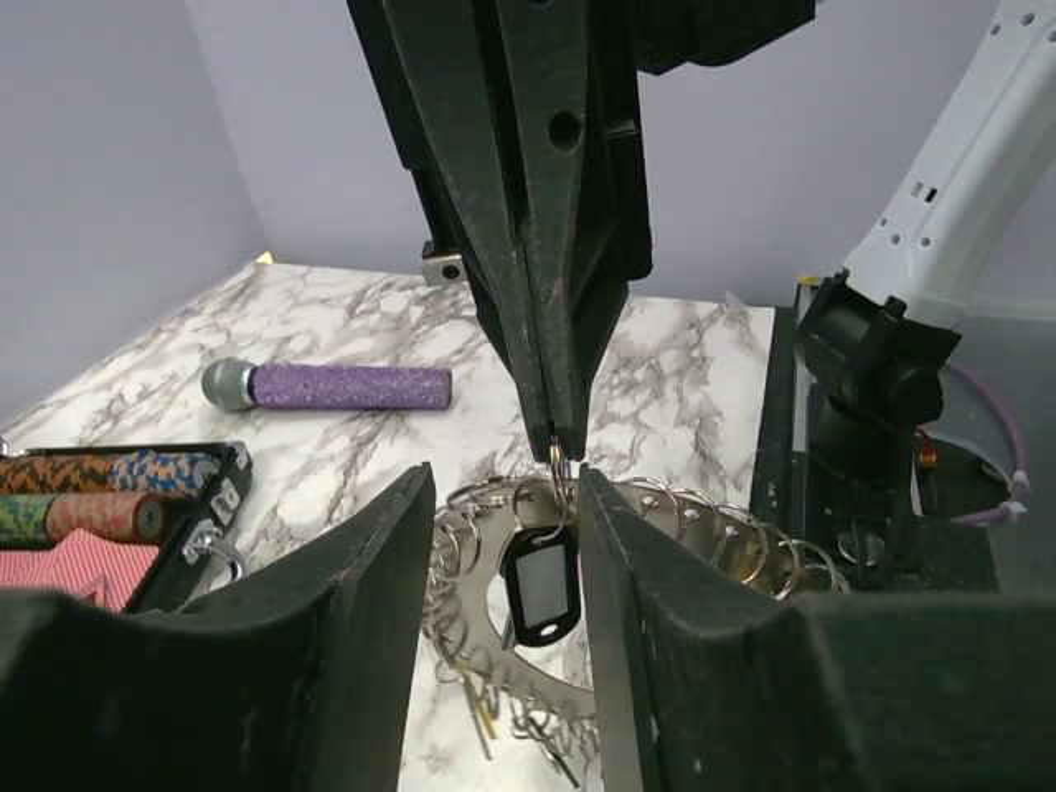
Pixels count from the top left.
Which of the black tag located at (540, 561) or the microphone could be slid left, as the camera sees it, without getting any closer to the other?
The microphone.
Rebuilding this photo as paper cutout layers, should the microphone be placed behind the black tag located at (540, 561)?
Yes.
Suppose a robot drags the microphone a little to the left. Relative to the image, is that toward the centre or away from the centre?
Away from the centre.
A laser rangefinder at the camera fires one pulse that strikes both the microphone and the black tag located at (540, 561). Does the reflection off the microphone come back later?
Yes.
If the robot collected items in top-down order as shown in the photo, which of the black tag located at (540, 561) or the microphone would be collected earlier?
The microphone.
